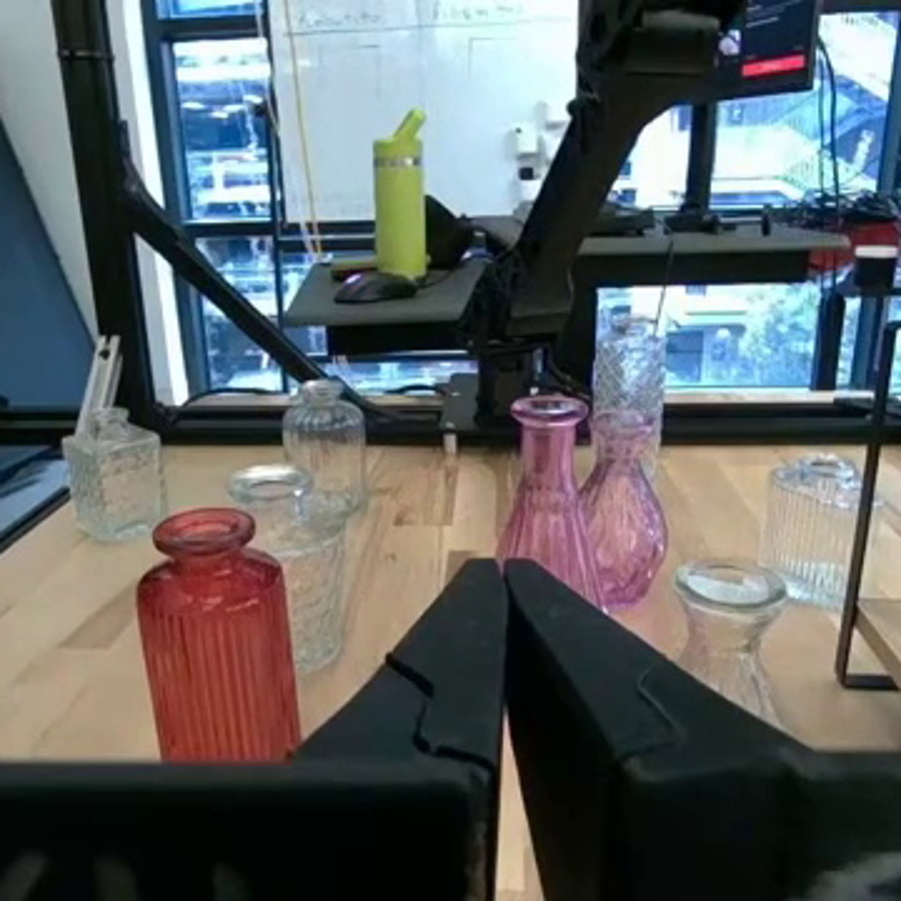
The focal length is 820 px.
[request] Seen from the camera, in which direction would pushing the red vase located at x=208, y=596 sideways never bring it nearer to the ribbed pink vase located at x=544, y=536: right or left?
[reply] left
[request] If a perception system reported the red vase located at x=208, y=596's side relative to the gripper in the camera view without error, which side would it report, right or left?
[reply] left
